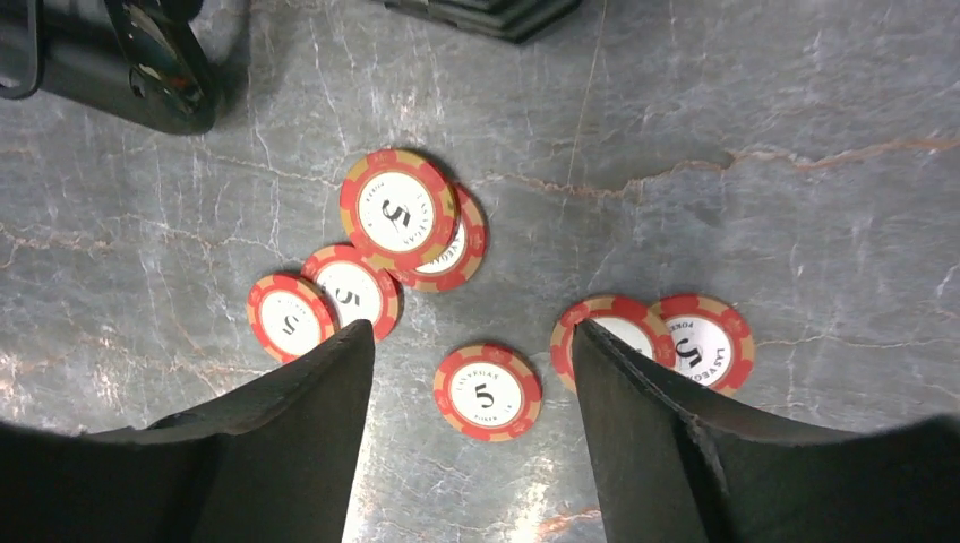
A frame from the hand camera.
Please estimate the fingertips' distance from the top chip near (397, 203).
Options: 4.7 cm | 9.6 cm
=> 4.7 cm
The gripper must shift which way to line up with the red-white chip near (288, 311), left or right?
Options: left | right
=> left
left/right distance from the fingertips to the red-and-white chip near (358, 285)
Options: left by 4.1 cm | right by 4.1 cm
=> left by 4.1 cm
